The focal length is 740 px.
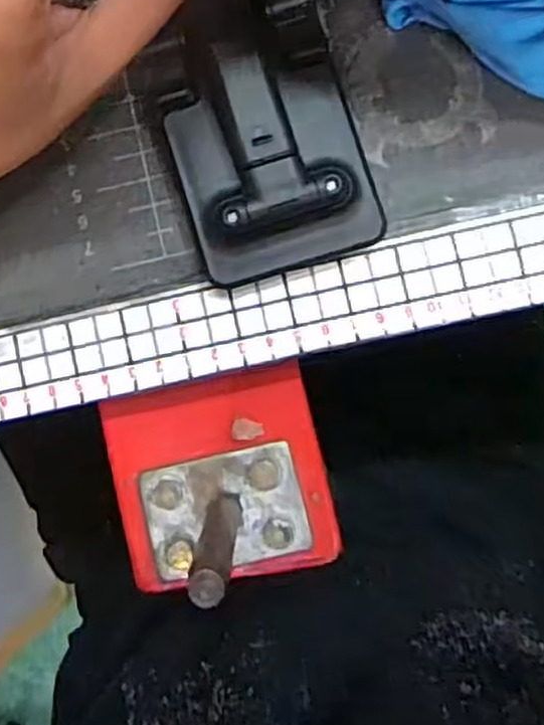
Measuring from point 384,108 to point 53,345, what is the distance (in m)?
0.147

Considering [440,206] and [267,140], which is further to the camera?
[440,206]

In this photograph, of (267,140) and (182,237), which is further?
(182,237)

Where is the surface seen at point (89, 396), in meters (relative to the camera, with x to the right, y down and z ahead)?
(-0.066, 0.011, 0.267)

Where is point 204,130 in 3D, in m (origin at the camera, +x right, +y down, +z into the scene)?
(-0.023, -0.081, 0.249)

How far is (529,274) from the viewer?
10.46 inches

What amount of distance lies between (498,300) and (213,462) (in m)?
0.120

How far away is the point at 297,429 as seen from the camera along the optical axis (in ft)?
0.962

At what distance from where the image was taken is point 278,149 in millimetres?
237

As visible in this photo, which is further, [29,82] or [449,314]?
[449,314]

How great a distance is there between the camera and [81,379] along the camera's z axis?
26.6cm

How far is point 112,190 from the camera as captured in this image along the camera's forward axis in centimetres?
26.1

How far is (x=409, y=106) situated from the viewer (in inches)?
10.17

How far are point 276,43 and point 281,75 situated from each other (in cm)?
1.1

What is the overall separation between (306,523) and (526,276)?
120mm

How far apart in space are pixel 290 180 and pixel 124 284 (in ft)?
0.236

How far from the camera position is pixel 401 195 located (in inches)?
10.32

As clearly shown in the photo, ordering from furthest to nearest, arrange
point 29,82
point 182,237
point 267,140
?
point 182,237 → point 267,140 → point 29,82

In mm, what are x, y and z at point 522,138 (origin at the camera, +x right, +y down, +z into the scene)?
(87, -79, 260)

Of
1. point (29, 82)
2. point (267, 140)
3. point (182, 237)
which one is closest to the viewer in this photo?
point (29, 82)

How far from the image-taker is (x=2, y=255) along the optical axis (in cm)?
26.3

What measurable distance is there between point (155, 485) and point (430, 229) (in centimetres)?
14.0

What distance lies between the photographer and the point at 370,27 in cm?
25.5
